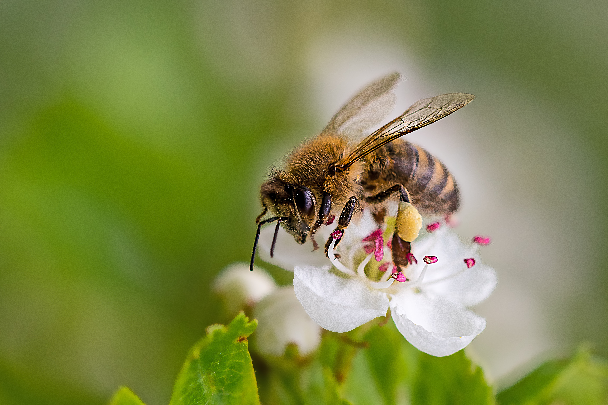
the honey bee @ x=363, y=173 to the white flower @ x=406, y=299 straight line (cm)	0.8
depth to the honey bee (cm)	5.2
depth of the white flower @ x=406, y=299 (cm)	5.0
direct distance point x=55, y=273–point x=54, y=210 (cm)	0.5
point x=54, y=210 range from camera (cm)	6.9
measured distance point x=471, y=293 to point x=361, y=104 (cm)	1.6
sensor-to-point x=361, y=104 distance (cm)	5.9
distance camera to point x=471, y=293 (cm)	5.0
